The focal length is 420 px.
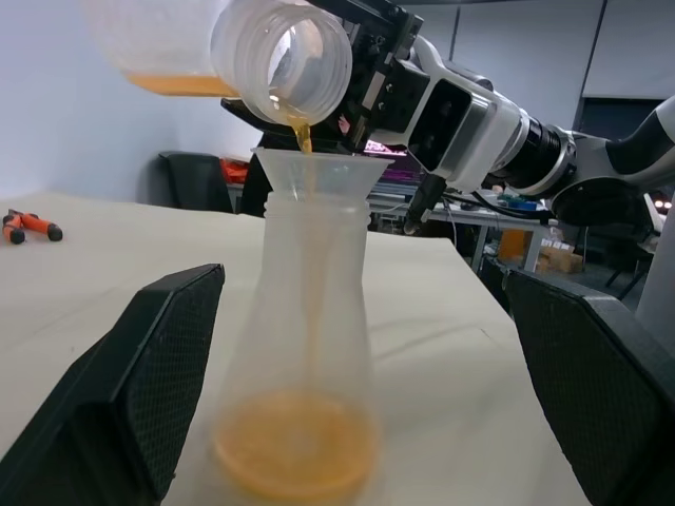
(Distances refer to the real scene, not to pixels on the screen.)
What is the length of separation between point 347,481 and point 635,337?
0.579ft

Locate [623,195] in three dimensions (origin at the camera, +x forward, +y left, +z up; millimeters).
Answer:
(324, -224, 45)

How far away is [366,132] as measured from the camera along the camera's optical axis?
0.696ft

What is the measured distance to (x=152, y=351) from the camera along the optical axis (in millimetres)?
63

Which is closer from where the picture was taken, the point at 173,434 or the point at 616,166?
the point at 173,434

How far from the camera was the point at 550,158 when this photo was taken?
312 millimetres

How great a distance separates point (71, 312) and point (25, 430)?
36.0 centimetres

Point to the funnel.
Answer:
(313, 174)

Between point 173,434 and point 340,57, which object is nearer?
point 173,434

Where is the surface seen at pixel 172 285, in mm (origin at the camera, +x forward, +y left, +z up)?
(76, 30, -6)

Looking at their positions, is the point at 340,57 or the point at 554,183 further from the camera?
the point at 554,183

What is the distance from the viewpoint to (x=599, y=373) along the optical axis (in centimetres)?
6.7

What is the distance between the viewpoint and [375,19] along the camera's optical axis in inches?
7.45

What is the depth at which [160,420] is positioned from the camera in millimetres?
66

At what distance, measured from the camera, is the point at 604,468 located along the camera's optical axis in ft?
0.215

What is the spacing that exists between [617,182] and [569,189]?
34 millimetres

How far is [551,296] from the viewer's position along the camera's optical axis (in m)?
0.081
